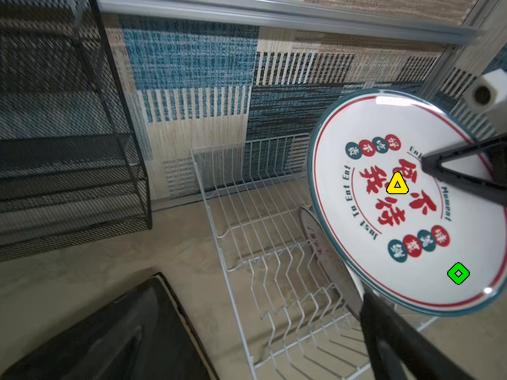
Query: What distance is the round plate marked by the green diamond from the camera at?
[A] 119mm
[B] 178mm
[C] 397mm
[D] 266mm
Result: B
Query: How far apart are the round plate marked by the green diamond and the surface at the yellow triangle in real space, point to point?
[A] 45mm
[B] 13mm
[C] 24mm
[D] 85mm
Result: D
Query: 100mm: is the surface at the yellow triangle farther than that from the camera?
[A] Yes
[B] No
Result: A
